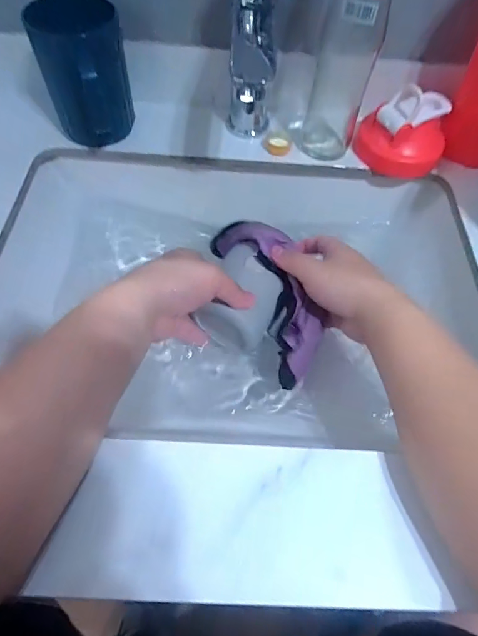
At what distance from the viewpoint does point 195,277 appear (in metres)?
0.322

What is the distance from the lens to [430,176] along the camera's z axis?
443mm

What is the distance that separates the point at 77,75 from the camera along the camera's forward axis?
1.197 ft

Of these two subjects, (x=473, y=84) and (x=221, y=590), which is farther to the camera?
(x=473, y=84)

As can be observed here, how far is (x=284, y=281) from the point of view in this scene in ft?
1.285

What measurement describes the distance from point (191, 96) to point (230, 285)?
27.4 centimetres

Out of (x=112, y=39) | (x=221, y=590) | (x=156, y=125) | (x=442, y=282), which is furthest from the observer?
(x=156, y=125)

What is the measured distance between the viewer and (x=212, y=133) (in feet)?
1.487

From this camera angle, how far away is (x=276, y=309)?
1.303 feet

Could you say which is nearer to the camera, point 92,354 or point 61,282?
point 92,354

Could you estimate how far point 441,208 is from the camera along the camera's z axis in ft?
1.411

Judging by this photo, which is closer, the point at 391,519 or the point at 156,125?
the point at 391,519

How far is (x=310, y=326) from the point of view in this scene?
0.380 meters

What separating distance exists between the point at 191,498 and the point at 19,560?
0.329ft

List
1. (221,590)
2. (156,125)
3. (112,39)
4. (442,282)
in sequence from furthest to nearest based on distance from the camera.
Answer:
(156,125), (442,282), (112,39), (221,590)

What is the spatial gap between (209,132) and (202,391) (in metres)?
0.290

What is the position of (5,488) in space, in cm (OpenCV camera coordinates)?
(-12.9, 9.4, 22.2)

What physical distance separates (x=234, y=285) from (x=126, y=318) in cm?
10.3

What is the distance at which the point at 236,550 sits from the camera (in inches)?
9.96

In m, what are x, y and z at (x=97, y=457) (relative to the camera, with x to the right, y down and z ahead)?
(-0.095, 0.094, 0.269)

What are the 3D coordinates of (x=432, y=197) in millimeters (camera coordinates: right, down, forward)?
(213, -133, 444)

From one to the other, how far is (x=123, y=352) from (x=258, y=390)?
6.54 inches

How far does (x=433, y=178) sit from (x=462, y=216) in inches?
2.47
